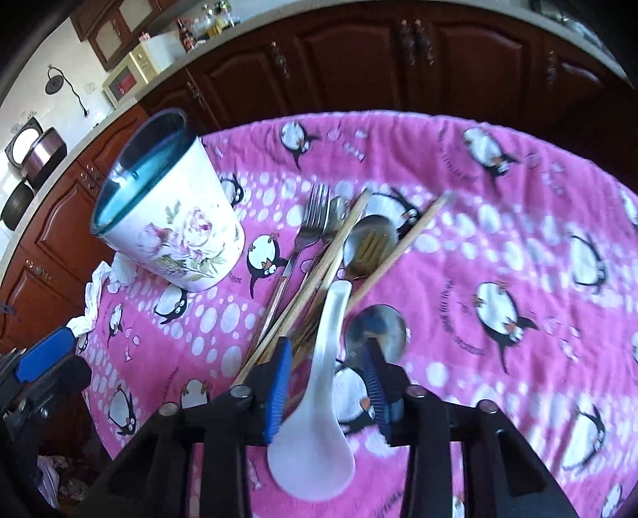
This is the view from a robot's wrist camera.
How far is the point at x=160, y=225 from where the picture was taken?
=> The depth is 13.6 cm.
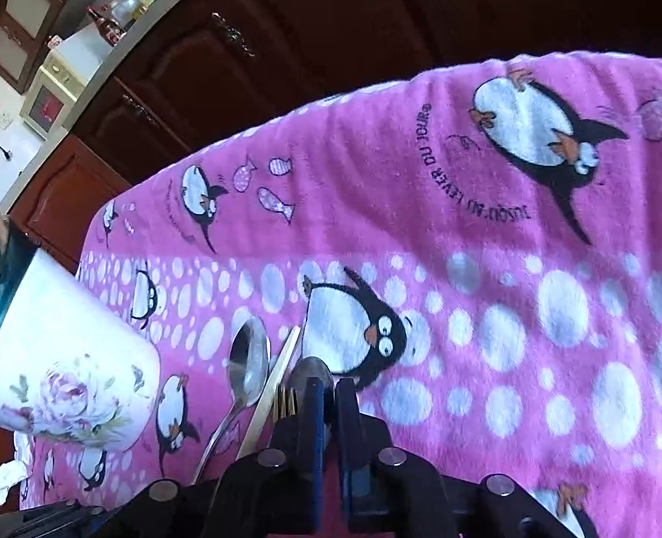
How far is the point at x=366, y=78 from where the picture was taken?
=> The depth is 66.4 cm.
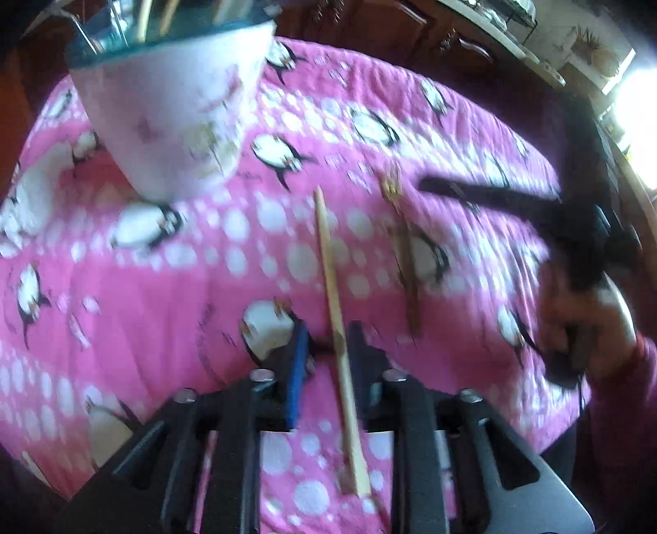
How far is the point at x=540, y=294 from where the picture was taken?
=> The depth is 13.2 cm.
